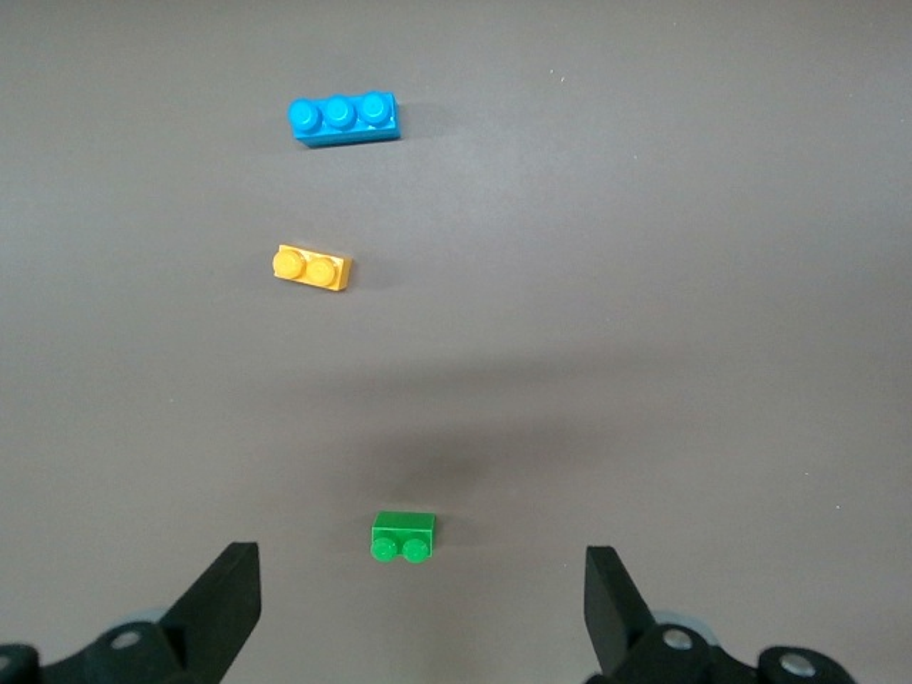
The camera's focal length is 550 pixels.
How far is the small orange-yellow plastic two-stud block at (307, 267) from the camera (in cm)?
50.0
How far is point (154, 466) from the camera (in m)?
0.595
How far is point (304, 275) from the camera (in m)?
0.517
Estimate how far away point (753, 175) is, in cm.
53.2
